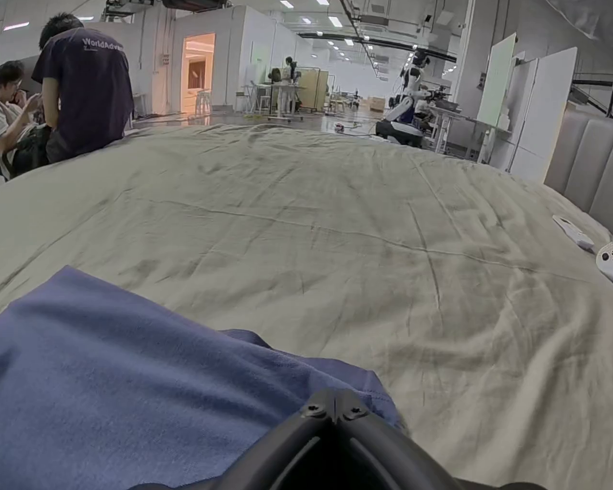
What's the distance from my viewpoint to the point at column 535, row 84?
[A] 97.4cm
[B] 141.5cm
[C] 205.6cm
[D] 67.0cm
C
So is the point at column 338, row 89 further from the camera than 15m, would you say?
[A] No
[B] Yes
A
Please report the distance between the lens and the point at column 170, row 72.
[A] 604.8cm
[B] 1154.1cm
A
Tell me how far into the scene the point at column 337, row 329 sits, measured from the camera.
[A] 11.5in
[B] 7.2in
B
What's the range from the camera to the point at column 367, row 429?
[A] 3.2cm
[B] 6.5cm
B
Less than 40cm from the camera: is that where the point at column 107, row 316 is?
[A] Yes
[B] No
A
